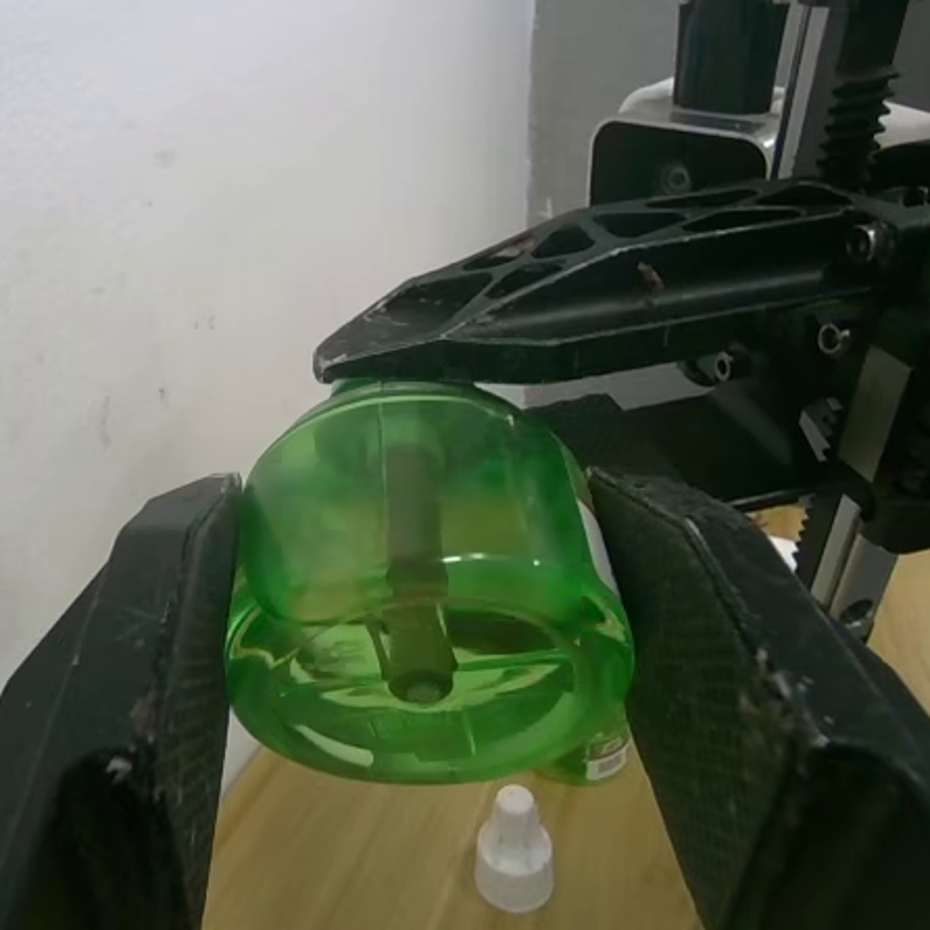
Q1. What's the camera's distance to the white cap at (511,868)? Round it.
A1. 27 cm

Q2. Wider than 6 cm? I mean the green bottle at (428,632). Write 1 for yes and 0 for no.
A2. 0

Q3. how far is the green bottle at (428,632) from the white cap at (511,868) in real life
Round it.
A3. 23 cm

